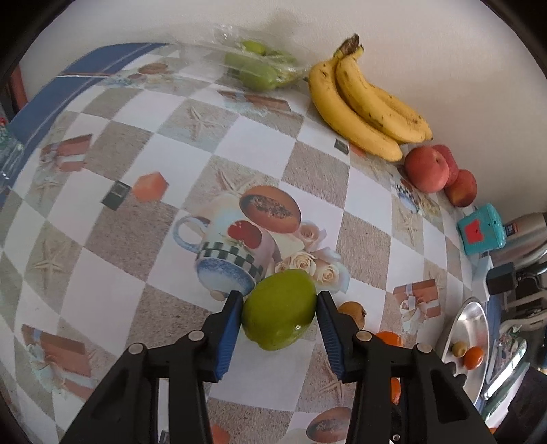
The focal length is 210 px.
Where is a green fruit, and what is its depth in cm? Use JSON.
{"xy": [279, 309], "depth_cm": 10.3}
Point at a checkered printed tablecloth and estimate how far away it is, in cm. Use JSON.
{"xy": [239, 143], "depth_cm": 18.3}
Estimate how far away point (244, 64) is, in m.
0.188
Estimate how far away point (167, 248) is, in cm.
13.7
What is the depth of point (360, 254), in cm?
18.6
